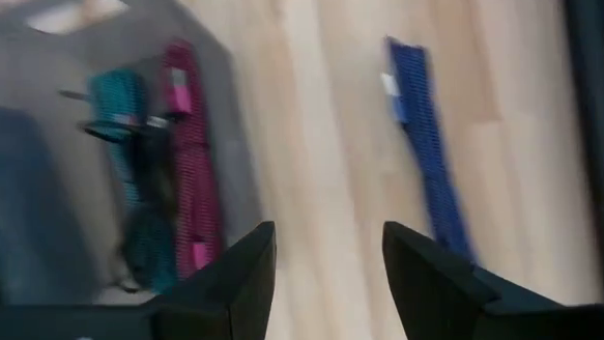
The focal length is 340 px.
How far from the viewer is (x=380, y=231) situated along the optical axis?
225 mm

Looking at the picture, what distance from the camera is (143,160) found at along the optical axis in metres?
0.23

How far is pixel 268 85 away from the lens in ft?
0.78

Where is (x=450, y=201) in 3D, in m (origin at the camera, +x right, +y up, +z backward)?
(0.090, -0.019, -0.205)

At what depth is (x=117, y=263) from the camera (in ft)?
0.90

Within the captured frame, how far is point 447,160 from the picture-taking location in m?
0.21

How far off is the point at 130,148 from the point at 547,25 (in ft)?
0.90

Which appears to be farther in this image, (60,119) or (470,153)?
(60,119)

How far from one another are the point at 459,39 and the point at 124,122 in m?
0.23

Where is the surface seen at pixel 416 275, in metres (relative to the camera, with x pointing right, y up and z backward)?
(0.028, -0.025, -0.080)

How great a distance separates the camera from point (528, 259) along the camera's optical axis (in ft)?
0.68

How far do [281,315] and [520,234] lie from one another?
17.0cm

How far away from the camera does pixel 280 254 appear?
0.24m

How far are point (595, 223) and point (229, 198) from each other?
230 mm

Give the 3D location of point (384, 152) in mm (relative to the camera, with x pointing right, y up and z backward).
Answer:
(54, 11, -222)

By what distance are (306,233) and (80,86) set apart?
0.22 metres

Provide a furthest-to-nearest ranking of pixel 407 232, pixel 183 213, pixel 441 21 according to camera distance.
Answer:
pixel 183 213
pixel 441 21
pixel 407 232

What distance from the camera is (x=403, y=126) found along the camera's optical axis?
21.5cm

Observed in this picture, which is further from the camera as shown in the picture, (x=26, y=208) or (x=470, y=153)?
(x=26, y=208)

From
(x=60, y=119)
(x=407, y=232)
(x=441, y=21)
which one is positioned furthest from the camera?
(x=60, y=119)

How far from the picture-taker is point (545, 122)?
0.20 meters

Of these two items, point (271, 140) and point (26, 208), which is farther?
point (26, 208)
